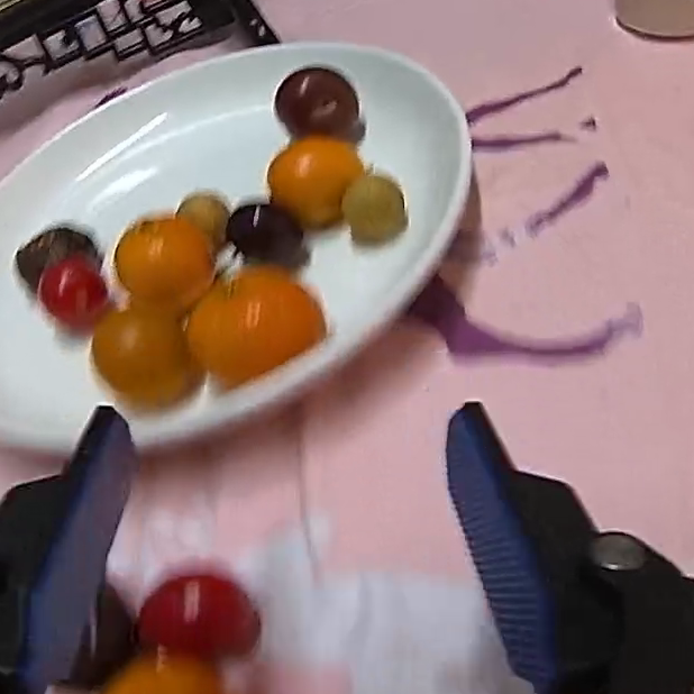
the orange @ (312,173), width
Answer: 32 millimetres.
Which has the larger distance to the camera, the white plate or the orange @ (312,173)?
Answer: The white plate.
